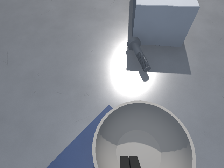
1. How far away from the viewer does the spot at pixel 3,83 sit? [centimetres]
24 cm.
2. I'm wondering how far the bolt at 141,58 is from the spot at pixel 106,58. [centimetres]
6 cm.
3. How far is the spot at pixel 184,114 from me, looking through this camera? [centimetres]
21 cm.
4. distance from camera to the bolt at 141,58? [centimetres]
24 cm.
5. Now find how far the spot at pixel 210,16 is from the bowl at 143,137. [centimetres]
29 cm.
6. What's the z-distance of the bowl at 143,137 from the camera? [centimetres]
19 cm.
7. I'm wondering how far the spot at pixel 184,114 is from the spot at pixel 24,6. [centimetres]
39 cm.
